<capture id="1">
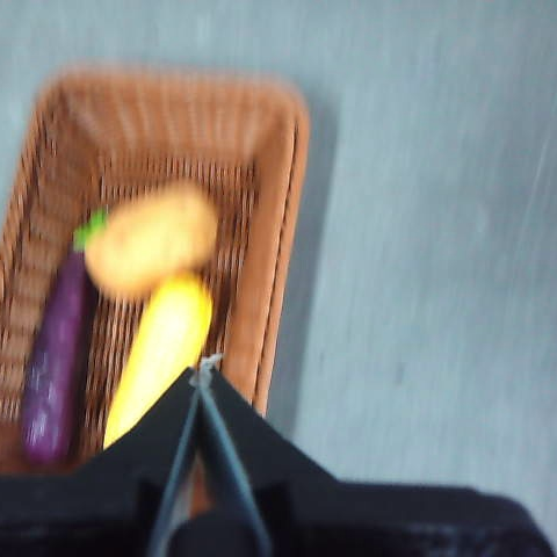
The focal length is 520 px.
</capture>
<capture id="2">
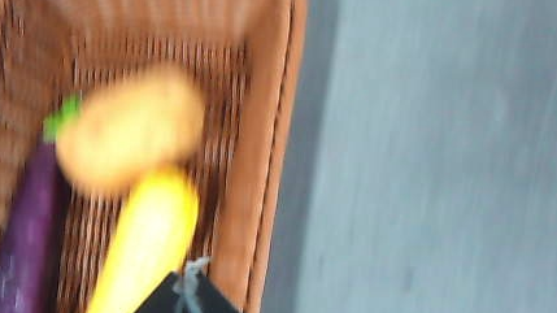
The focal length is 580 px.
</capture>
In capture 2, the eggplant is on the left.
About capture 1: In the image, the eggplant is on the left.
